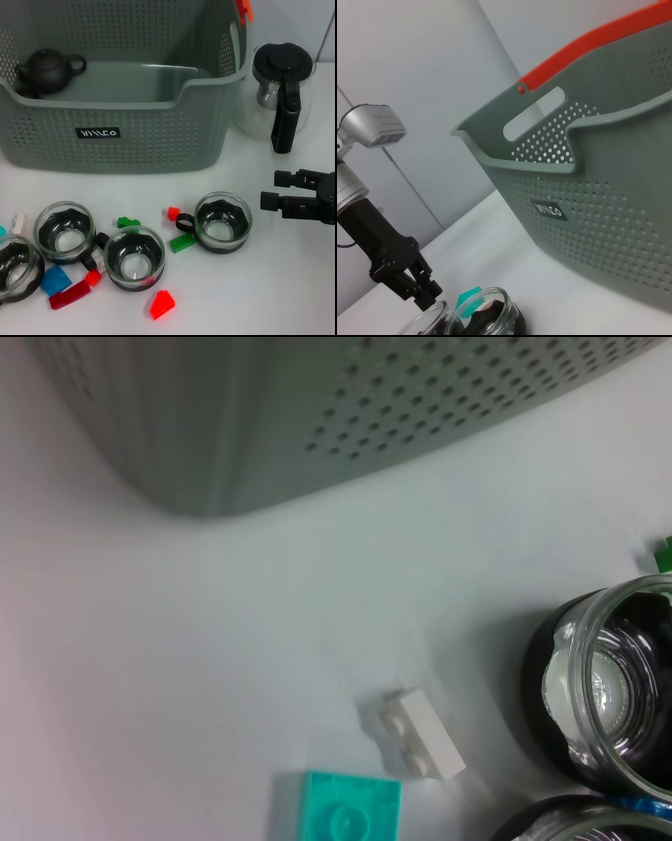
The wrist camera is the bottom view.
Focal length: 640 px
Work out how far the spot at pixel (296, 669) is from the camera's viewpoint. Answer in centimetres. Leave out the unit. 22.5
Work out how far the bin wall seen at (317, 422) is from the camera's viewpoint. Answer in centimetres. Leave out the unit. 16.9
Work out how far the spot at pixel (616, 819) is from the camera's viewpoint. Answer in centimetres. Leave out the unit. 19.8
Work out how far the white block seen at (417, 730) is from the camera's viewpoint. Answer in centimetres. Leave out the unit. 21.7
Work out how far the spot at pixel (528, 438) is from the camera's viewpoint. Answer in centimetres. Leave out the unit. 27.1
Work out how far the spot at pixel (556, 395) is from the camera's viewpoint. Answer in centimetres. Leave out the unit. 26.6
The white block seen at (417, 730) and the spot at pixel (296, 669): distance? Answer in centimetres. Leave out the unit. 4.6
